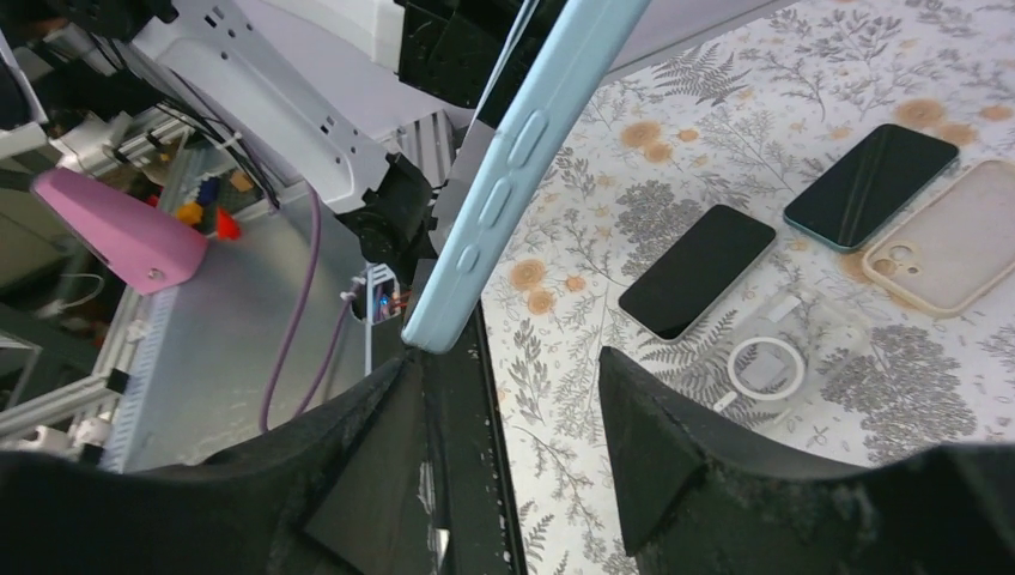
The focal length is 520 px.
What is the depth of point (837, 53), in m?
0.57
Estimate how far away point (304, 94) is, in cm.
42.0
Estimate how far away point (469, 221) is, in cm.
10.4
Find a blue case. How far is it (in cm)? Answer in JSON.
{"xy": [594, 26], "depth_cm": 8.3}
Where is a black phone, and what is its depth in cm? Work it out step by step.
Pixel: (699, 268)
Edges: (643, 325), (751, 218)
Size in pixels = √((751 − 643)² + (325 − 218)²) = 152 px
Real size ≈ 14.4 cm
Depth = focal length × real size / size in pixels = 520 × 14.4 / 152 = 49.3 cm
